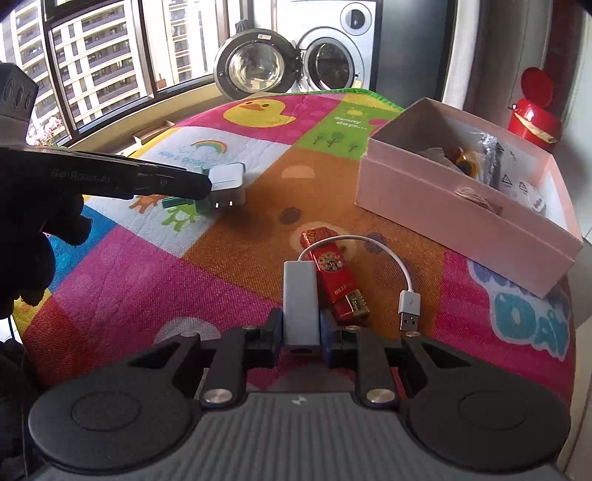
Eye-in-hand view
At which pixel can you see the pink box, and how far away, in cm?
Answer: (459, 207), 18.3 cm
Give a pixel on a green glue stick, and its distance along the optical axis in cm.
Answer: This photo doesn't show any green glue stick.
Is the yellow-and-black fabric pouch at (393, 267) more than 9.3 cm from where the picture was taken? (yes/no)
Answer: No yellow-and-black fabric pouch in view, so I can't say.
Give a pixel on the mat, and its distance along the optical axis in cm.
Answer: (222, 266), 20.3 cm
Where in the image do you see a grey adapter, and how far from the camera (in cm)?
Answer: (300, 296), 13.9 cm
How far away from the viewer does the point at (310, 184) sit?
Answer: 27.2 cm
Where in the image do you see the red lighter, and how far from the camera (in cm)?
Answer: (335, 276), 17.8 cm
